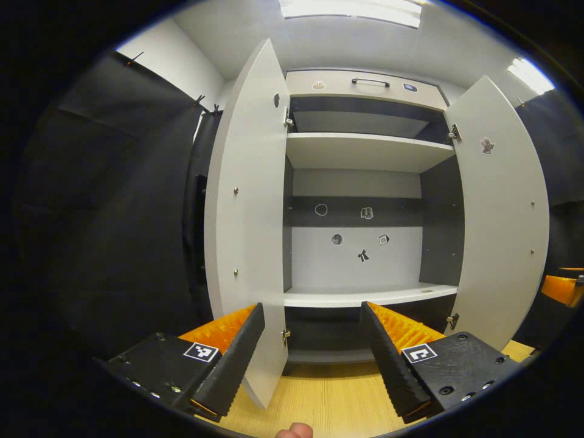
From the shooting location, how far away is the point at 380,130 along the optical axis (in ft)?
1.785

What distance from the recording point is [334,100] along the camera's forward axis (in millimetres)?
404

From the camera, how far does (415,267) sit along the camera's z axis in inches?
22.40

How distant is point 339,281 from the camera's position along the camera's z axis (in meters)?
0.600

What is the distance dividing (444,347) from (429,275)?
2.029ft

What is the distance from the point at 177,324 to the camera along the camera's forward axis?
656 mm

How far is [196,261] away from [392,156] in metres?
0.926

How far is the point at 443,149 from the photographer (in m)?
0.339

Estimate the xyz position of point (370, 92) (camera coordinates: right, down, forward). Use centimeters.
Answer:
(18.5, -37.2, 36.8)

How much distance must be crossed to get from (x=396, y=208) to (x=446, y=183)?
20.9 centimetres

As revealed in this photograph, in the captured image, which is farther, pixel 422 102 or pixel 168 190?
pixel 168 190

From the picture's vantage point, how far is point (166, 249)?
27.51 inches

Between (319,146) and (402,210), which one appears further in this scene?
(402,210)

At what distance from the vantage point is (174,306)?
26.62 inches

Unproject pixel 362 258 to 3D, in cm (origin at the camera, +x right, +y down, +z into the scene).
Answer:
(23.1, 15.0, 59.6)

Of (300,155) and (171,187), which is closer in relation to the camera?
(300,155)

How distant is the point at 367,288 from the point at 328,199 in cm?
36.1

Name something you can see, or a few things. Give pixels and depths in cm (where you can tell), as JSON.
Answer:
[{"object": "floor", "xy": [326, 398]}, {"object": "dark handle", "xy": [370, 81], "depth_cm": 37.4}, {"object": "shoe cabinet", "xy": [357, 182], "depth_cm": 61.2}]
